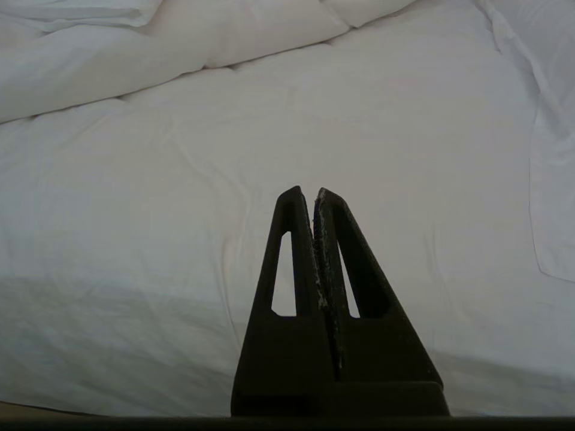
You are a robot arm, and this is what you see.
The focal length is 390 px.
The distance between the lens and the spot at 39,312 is 37.4 cm.
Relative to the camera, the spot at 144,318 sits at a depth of 35.4 cm.
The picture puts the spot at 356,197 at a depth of 40.7 cm.
